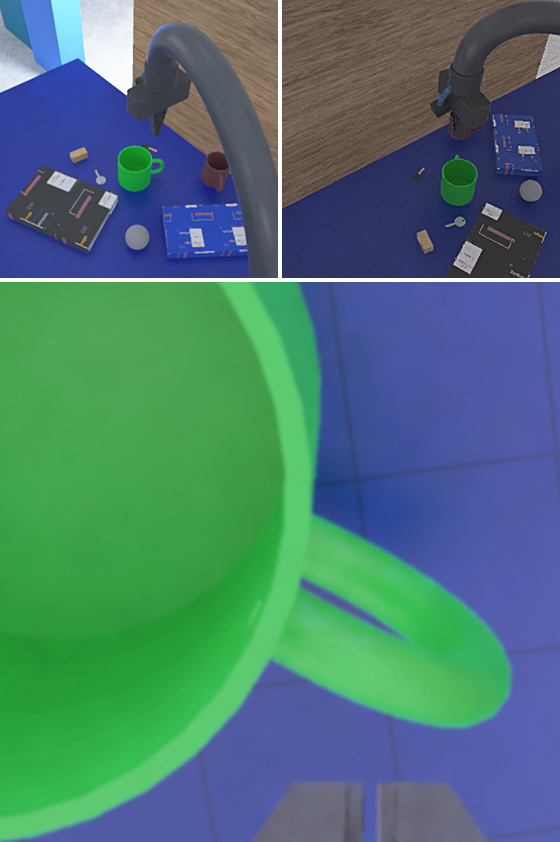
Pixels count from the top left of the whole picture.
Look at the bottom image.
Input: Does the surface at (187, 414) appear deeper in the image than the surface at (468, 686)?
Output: yes
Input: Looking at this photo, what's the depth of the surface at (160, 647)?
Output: ~26.1 centimetres
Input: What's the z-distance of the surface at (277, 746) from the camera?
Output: ~29.3 centimetres
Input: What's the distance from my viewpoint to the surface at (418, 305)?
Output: ~27.3 centimetres
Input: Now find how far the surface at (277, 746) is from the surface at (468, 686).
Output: ~8.2 centimetres
